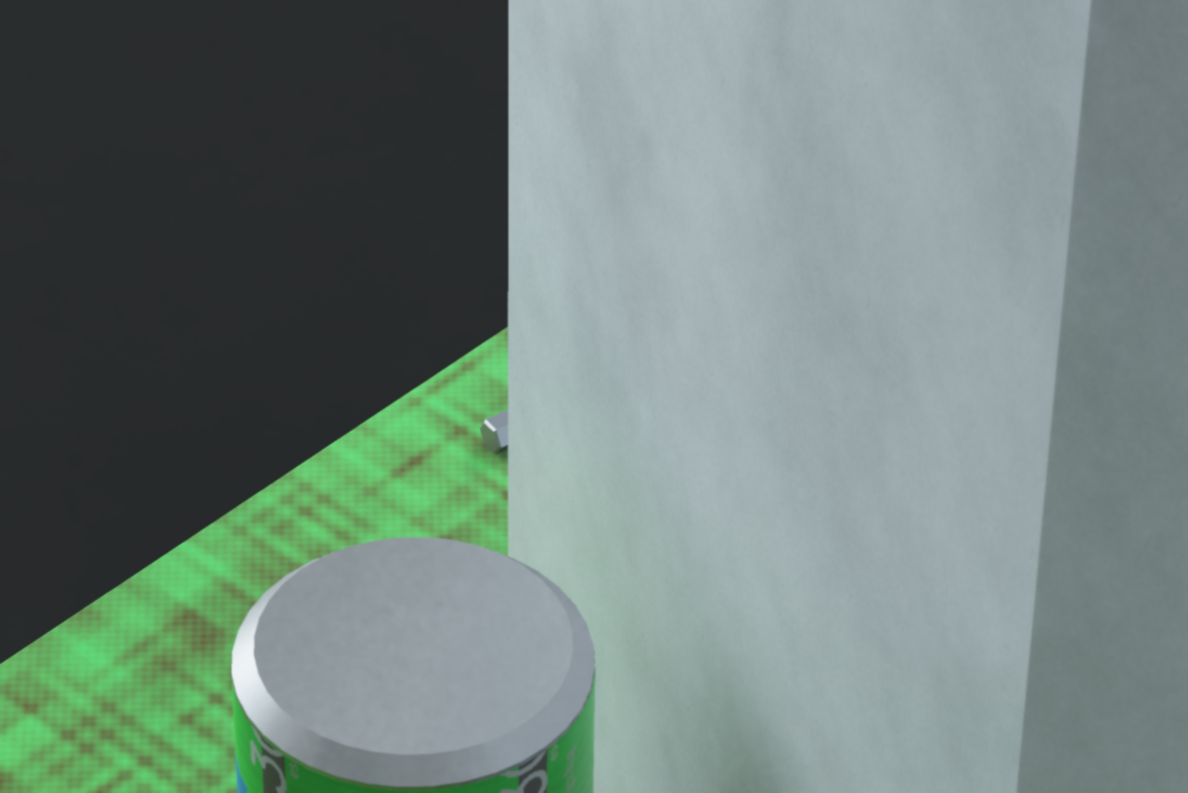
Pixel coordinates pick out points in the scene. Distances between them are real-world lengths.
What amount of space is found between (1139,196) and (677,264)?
22.9 centimetres

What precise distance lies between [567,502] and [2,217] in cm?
132.3

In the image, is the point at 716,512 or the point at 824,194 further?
the point at 716,512

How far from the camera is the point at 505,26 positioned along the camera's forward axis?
2.39 meters

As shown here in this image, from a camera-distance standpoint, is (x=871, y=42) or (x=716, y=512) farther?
(x=716, y=512)

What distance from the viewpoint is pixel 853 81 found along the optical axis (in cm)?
77.0

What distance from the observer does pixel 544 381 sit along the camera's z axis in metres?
0.98

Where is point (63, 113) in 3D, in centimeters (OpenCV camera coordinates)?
(-25.2, -13.4, 233.5)

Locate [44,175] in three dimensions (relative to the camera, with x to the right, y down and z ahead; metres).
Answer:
(-0.257, -0.103, 2.298)

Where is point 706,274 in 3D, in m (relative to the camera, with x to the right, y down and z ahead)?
(0.020, -0.021, 0.863)

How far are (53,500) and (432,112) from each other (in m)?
0.32

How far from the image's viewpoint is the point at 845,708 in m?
0.84

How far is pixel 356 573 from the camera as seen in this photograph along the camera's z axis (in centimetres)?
90.4

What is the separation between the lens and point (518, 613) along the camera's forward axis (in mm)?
897

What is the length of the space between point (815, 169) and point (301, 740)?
0.15m

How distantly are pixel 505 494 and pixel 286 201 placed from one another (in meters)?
1.19

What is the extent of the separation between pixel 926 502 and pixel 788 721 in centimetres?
10.4

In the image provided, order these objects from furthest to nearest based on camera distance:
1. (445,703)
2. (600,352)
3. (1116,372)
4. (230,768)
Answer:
1. (230,768)
2. (600,352)
3. (445,703)
4. (1116,372)

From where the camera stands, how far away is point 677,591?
923 millimetres

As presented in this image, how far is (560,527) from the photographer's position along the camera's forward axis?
3.253ft

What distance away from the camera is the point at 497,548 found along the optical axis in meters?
1.09

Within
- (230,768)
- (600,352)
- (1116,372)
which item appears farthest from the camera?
(230,768)

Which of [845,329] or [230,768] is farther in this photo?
[230,768]
